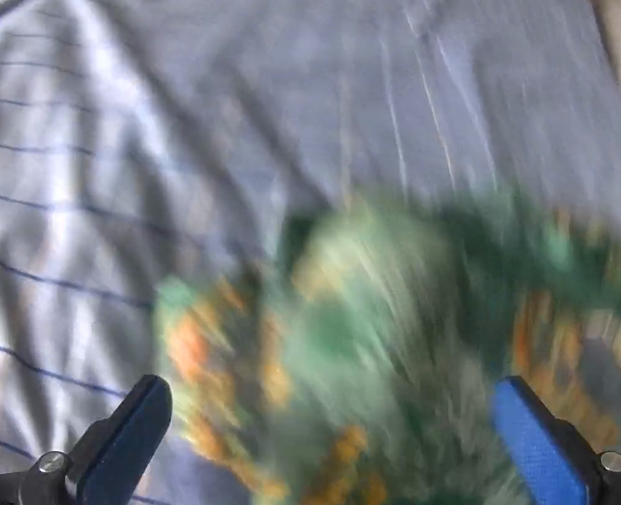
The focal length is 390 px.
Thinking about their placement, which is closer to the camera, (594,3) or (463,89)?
(463,89)

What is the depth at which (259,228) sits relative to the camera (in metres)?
0.25

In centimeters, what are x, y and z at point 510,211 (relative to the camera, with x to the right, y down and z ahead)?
(15.8, -3.4, 27.6)

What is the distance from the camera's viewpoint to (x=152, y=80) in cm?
30.1

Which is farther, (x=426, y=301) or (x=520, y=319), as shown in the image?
(x=520, y=319)

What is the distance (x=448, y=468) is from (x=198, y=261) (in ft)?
0.59

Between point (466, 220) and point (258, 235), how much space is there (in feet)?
0.46

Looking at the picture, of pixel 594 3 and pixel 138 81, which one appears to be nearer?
pixel 138 81

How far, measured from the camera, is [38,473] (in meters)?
0.06

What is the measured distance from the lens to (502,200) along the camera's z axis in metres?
0.28

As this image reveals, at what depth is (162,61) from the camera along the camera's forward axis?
32.4 centimetres

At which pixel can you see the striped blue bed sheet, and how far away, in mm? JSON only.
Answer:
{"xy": [21, 205], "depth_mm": 216}

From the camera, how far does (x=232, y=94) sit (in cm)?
32.0

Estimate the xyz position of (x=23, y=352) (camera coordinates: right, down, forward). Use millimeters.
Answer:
(-163, 54, 169)

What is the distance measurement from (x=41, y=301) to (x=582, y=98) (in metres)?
0.90

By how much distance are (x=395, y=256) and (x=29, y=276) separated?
22.1 centimetres

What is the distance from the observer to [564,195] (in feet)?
1.23

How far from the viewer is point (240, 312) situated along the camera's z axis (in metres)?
0.19
